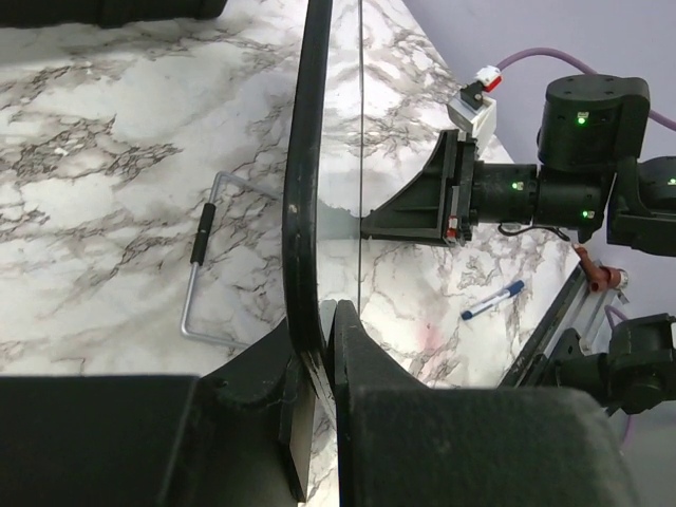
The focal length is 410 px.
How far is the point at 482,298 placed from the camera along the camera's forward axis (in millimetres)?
522

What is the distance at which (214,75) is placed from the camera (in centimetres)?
42.3

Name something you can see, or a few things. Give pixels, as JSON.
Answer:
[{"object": "bent metal wire", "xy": [204, 233]}]

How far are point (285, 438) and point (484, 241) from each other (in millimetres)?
549

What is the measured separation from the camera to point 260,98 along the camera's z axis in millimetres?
447

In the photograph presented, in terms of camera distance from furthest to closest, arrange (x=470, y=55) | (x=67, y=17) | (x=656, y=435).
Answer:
1. (x=470, y=55)
2. (x=656, y=435)
3. (x=67, y=17)

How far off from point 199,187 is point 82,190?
0.292 feet

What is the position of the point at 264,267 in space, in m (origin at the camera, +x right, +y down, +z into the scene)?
(-0.067, 0.008, 0.367)

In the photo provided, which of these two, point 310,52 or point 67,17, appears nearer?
point 310,52

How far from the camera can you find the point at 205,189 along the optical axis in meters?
0.365

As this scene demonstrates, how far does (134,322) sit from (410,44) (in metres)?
0.625

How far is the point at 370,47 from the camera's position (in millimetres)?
617

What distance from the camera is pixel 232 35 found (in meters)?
0.462

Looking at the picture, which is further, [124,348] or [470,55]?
[470,55]

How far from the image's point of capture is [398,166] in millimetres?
536

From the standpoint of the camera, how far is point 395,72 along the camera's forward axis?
0.628 m

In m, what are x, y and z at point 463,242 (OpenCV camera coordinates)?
(0.121, -0.016, 0.410)

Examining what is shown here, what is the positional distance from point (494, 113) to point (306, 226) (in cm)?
40.1
